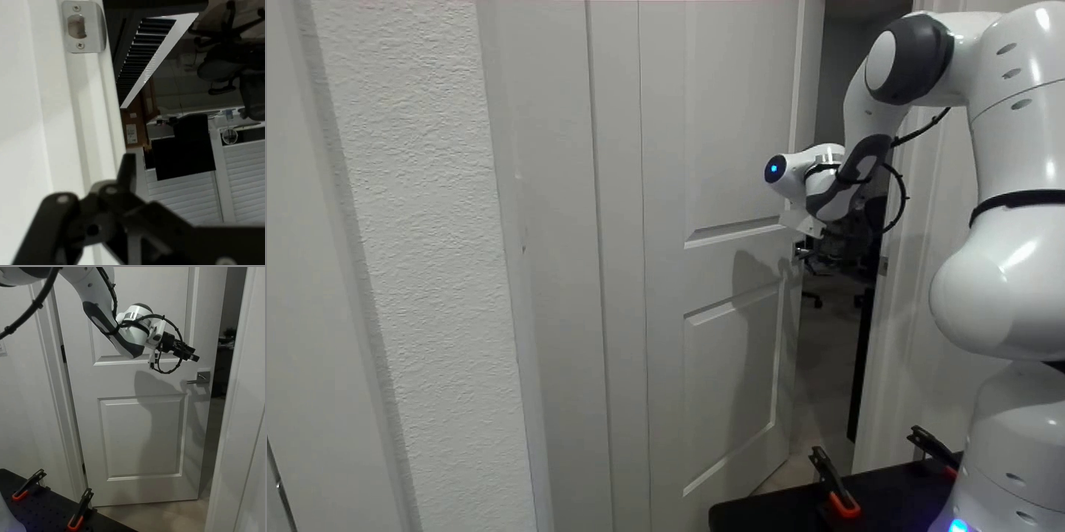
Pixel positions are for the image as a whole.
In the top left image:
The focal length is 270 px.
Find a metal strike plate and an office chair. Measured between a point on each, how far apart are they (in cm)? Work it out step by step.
Metal strike plate: pixel (93, 28), depth: about 28.2 cm
Office chair: pixel (260, 99), depth: about 246.5 cm
Gap across the image: about 102.6 cm
Depth gap = 246.5 - 28.2 = 218.3 cm
Total distance = sqrt(gap across the image^2 + depth gap^2) = sqrt(102.6^2 + 218.3^2) = 241.2 cm
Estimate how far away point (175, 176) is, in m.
3.350
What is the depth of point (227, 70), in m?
2.553
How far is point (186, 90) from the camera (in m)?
3.151
